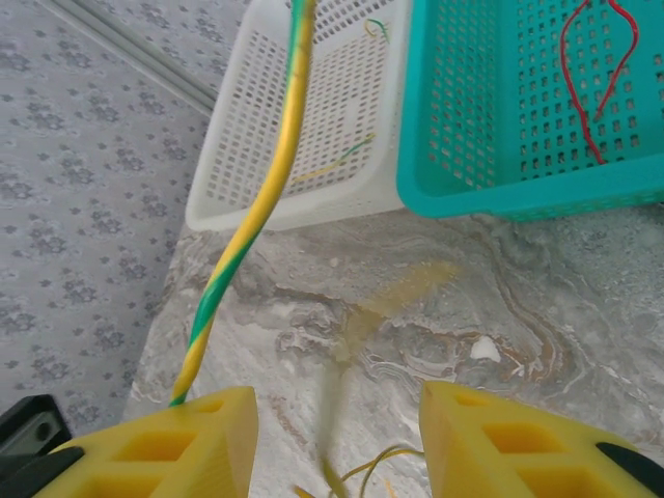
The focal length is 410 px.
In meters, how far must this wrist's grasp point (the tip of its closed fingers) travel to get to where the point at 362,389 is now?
0.270

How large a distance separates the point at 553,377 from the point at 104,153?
69.3 centimetres

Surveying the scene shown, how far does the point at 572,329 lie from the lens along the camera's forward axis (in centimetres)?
26.2

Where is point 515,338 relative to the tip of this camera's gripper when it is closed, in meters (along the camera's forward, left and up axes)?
(0.190, -0.126, -0.027)

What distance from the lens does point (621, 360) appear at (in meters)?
0.240

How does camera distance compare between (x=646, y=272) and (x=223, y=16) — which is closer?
(x=646, y=272)

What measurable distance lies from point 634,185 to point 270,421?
1.183 feet

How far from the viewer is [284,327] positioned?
0.436 meters

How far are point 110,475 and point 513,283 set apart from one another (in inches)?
11.39

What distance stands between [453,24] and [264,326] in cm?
34.8

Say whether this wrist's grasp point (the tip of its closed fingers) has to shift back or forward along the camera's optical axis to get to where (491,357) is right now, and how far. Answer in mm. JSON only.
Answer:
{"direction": "forward", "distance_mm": 196}

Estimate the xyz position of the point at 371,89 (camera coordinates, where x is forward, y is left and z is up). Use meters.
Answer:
(0.469, -0.045, 0.186)

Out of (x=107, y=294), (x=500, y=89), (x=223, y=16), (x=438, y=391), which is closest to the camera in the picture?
(x=438, y=391)

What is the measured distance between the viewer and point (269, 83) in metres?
0.530

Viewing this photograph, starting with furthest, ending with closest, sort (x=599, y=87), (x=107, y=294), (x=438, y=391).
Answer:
1. (x=107, y=294)
2. (x=599, y=87)
3. (x=438, y=391)

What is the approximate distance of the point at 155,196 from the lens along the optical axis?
716 mm

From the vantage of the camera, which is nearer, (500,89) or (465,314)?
(465,314)

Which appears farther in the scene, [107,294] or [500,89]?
[107,294]

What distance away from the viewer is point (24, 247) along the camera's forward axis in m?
0.569

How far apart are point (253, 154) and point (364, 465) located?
364mm

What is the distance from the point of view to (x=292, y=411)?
39.0 centimetres

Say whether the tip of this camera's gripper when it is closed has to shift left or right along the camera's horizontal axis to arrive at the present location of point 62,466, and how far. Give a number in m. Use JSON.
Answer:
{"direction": "left", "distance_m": 0.042}

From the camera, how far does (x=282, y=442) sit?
0.384 m

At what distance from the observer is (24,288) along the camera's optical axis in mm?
567

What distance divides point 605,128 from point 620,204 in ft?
0.223

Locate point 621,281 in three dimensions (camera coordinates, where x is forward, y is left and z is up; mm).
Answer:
(253, -182, -20)

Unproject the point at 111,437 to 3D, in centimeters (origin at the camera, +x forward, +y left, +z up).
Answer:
(6.9, 3.8, -3.2)
